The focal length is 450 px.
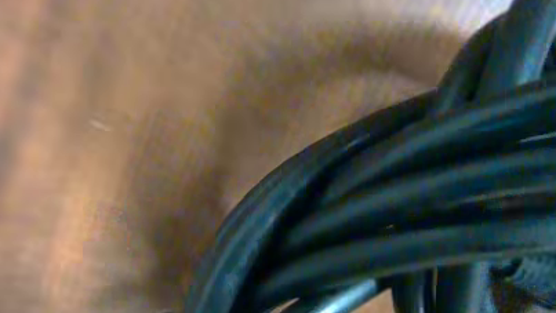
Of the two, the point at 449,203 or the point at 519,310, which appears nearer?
the point at 449,203

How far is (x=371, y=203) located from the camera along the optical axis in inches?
2.88

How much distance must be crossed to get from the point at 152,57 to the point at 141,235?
42mm

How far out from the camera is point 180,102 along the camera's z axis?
9.8cm

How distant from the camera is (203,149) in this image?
100 millimetres

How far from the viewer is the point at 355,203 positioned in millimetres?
75

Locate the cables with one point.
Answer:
(436, 208)

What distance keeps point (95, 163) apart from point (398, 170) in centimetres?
6.6

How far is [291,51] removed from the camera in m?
0.097

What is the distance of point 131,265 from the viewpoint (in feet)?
0.344

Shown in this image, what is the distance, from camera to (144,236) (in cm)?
10.4

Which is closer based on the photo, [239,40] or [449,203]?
[449,203]

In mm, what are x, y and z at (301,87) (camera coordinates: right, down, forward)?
(5, -15, 99)

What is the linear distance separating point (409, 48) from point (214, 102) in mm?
42

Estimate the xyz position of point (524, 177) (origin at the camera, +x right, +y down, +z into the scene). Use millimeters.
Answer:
(34, 3, 67)

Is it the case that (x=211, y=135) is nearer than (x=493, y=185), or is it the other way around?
(x=493, y=185)

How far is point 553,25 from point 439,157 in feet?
0.086

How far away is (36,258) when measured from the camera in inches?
4.08
